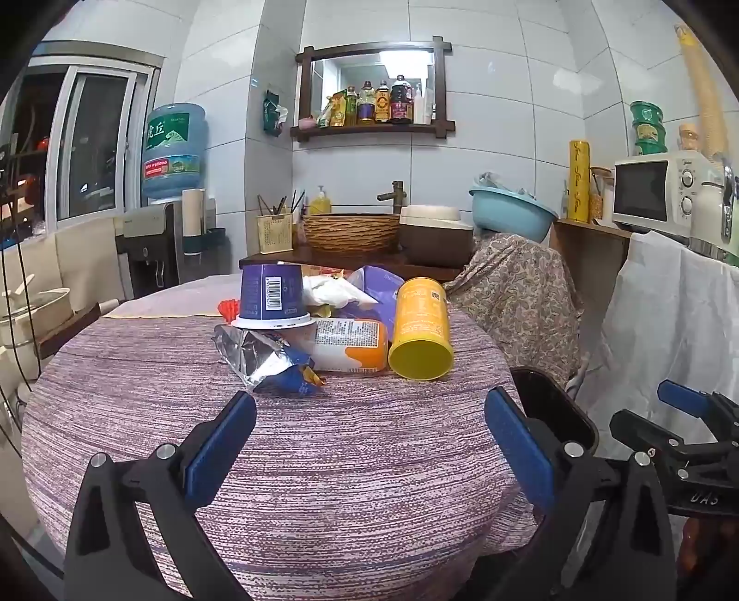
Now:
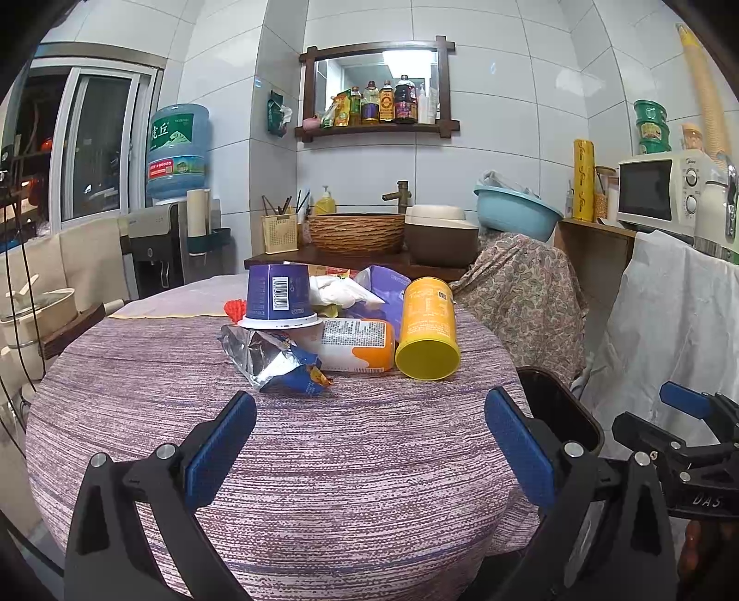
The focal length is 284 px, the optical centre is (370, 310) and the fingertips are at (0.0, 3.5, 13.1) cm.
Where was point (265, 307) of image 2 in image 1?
[258, 307]
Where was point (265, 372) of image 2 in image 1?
[258, 372]
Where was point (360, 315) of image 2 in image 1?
[353, 315]
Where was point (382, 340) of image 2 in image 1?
[375, 341]
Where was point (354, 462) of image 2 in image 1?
[347, 462]
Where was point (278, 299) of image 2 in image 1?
[272, 299]
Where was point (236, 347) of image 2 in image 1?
[230, 347]
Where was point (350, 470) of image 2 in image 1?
[342, 470]
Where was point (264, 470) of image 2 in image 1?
[257, 470]
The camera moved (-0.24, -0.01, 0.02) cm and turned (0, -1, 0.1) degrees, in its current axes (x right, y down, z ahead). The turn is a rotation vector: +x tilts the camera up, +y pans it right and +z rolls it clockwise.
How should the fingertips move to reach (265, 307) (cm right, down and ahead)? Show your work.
Same point in image 1: (258, 307)
Lens distortion: small
With the camera's turn undone = (258, 307) rotated by (0, 1, -0.1) degrees = (264, 307)
Shift in x = 264 - 265 = -1 px, too small to triangulate
Estimated depth ≈ 25.8 cm
Right of the camera ≈ -10.0 cm
Down from the camera ≈ -0.3 cm
From the fingertips = (right, down, depth) - fingertips = (-10.0, -0.3, 25.8) - (0.0, 3.5, 13.1) = (-10.0, -3.8, 12.7) cm
Is that point where the fingertips would close? no
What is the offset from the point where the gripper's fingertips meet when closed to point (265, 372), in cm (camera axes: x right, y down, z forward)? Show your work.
Same point in image 1: (258, 372)
Lens distortion: small
With the camera's turn undone = (258, 372) rotated by (0, 1, -0.1) degrees = (264, 372)
Shift in x = 264 - 265 = -1 px, too small to triangulate
Estimated depth ≈ 24.8 cm
Right of the camera ≈ -9.8 cm
Down from the camera ≈ 5.8 cm
From the fingertips = (right, down, depth) - fingertips = (-9.8, 5.8, 24.8) - (0.0, 3.5, 13.1) = (-9.8, 2.3, 11.7) cm
Is that point where the fingertips would close? no
